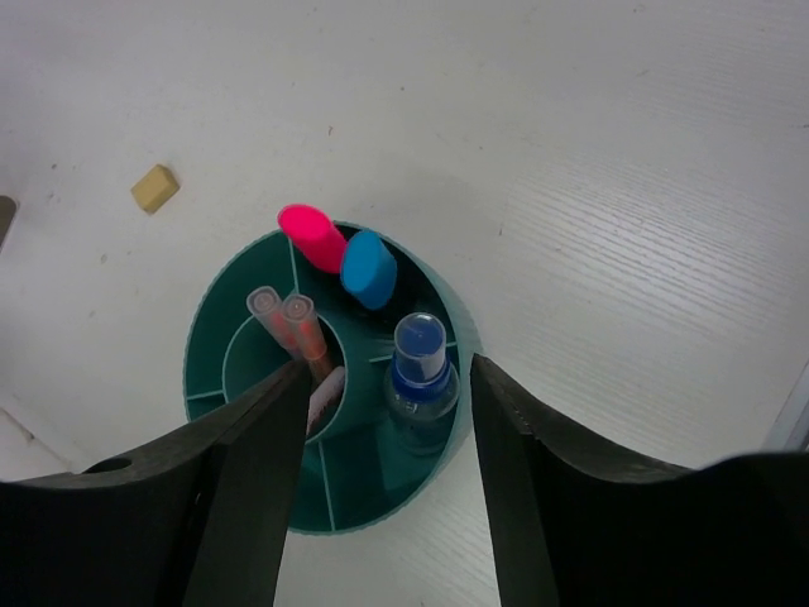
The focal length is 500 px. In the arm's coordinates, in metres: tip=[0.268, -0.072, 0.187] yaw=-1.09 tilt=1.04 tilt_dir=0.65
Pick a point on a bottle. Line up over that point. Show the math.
Bottle: pixel (422, 385)
Going straight down, the gripper lands at: (411, 372)
Offset right in the picture: about 0.000 m
Offset up in the picture: about -0.004 m
Picture right, in the arm's axes = (cos(yaw), sin(yaw)) = (cos(-1.09), sin(-1.09)) = (0.462, -0.887)
Picture up, in the arm's axes = (-sin(yaw), cos(yaw)) = (0.887, 0.462)
Move = offset right * picture right + offset up * picture up = 0.000 * (0.462, -0.887) + (-0.004) * (0.887, 0.462) = (-0.004, -0.002) m
New position = tip + move = (0.268, -0.072) + (-0.004, -0.002) = (0.264, -0.074) m
Length of the move = sqrt((-0.004)^2 + (-0.002)^2) = 0.004 m
Lined up before the move (within 0.02 m)? 0.004 < 0.02, so yes
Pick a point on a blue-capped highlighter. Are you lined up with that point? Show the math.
Blue-capped highlighter: pixel (369, 264)
Going straight down, the gripper lands at: (411, 372)
Offset right in the picture: about -0.024 m
Offset up in the picture: about 0.045 m
Picture right, in the arm's axes = (cos(yaw), sin(yaw)) = (cos(-1.09), sin(-1.09)) = (0.462, -0.887)
Picture up, in the arm's axes = (-sin(yaw), cos(yaw)) = (0.887, 0.462)
Move = offset right * picture right + offset up * picture up = -0.024 * (0.462, -0.887) + 0.045 * (0.887, 0.462) = (0.029, 0.042) m
New position = tip + move = (0.268, -0.072) + (0.029, 0.042) = (0.297, -0.030) m
Length of the move = sqrt(0.029^2 + 0.042^2) = 0.051 m
Lined up (within 0.02 m)? 0.051 >= 0.02, so no
